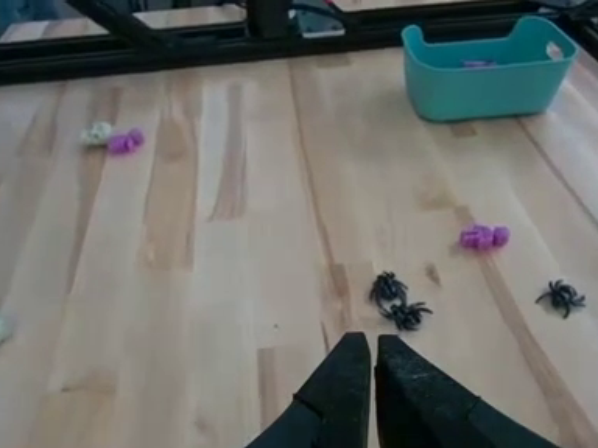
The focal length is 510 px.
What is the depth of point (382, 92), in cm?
53.5
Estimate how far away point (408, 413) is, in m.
0.08
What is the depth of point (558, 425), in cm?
28.0
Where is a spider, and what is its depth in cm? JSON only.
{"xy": [561, 293], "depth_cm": 34.0}
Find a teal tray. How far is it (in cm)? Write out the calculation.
Pixel: (510, 86)
Opposite edges: (404, 75), (572, 62)
Apparent size = √((572 − 404)² + (75 − 62)²) = 169 px
Physical size ≈ 14.9 cm
Distance = focal length × physical size / apparent size = 510 × 14.9 / 169 = 45.0 cm
